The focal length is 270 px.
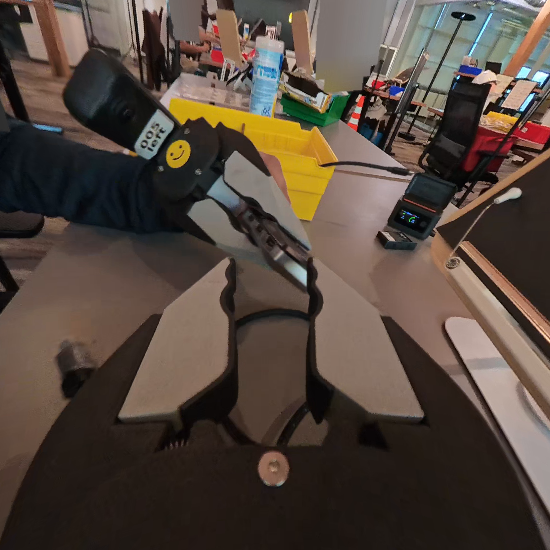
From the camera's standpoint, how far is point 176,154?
238 millimetres

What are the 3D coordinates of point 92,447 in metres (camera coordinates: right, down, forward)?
(-0.039, 0.037, 0.054)

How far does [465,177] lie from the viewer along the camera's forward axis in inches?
87.38

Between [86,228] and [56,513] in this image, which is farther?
[86,228]

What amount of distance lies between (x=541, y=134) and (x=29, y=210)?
3288 millimetres

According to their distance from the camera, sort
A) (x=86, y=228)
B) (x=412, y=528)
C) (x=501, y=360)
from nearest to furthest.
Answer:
(x=412, y=528) → (x=501, y=360) → (x=86, y=228)

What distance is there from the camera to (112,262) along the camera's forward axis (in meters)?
0.294

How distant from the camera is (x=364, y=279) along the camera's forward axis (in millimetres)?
365

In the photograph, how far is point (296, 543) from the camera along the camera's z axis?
40 millimetres

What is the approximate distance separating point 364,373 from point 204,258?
11.23 inches

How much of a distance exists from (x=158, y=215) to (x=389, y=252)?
0.347 metres

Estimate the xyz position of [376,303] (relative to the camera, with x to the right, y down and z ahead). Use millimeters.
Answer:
(124, 36, 330)

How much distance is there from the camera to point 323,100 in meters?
0.951

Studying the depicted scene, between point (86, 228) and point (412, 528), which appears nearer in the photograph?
point (412, 528)

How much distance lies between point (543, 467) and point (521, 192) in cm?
23.5

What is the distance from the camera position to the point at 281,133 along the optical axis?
54.3cm

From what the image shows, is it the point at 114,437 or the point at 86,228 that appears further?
the point at 86,228

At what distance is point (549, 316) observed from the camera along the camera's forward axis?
0.189 metres

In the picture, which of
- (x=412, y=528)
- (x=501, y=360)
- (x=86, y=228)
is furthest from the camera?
(x=86, y=228)

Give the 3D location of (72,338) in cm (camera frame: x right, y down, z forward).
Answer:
(-16.9, 5.4, 21.9)

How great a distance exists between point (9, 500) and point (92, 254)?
0.223 m

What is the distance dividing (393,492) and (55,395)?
9.03 inches

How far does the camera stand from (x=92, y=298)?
25.2 cm
